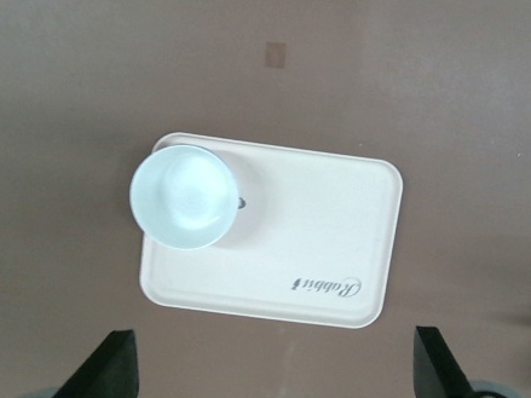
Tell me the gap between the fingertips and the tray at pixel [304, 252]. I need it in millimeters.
431 mm
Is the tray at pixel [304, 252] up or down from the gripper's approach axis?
down
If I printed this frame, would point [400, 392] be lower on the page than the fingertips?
yes
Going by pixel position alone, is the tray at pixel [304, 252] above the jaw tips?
yes
